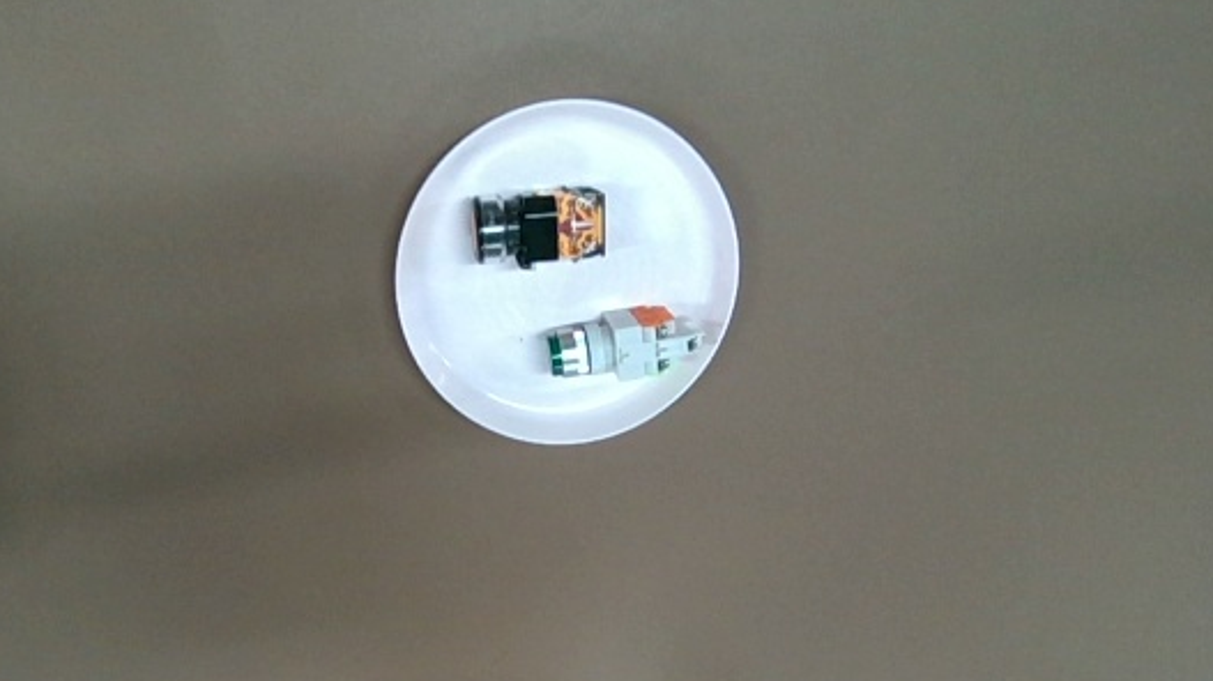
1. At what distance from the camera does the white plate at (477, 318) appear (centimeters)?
approximately 49.3 cm
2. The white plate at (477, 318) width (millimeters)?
approximately 185 mm
